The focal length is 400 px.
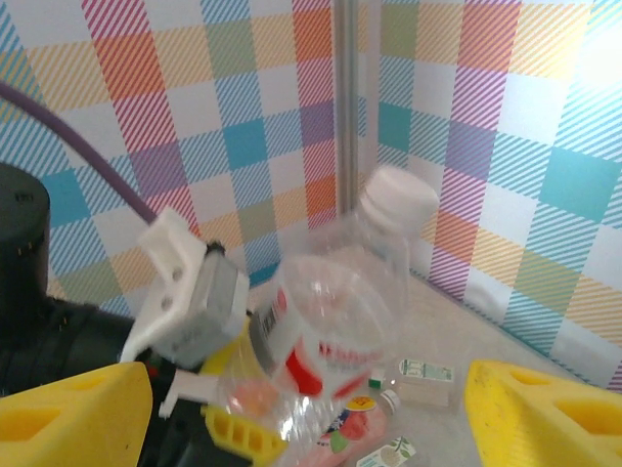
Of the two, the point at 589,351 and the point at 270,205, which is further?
the point at 270,205

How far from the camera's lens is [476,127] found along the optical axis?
2.156ft

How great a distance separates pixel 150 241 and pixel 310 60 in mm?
693

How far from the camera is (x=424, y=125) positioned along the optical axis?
745mm

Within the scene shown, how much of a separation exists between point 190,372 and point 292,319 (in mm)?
65

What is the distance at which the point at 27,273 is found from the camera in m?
0.167

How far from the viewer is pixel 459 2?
1.986 feet

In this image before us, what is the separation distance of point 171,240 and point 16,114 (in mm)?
527

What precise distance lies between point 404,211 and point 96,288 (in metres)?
0.720

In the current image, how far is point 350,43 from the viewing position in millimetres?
799

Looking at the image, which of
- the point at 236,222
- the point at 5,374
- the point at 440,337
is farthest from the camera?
the point at 236,222

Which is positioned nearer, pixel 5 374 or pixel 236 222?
pixel 5 374

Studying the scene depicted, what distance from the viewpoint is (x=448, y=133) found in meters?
0.706

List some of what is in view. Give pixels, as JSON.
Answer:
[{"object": "clear bottle", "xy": [336, 311]}]

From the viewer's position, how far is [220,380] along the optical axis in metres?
0.209

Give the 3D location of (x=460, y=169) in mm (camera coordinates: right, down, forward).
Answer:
(264, -113, 713)

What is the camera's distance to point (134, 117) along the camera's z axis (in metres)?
0.642

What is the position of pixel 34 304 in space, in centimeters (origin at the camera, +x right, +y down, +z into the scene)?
(-13.1, 3.4, 18.6)
